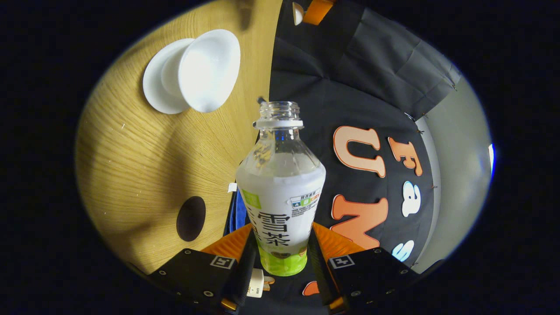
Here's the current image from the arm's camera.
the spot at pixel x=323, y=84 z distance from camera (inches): 29.8
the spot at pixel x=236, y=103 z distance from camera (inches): 12.7
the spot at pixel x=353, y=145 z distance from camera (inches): 26.6
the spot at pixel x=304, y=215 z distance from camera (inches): 3.0
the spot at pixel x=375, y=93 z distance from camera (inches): 30.1
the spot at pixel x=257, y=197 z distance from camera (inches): 2.7
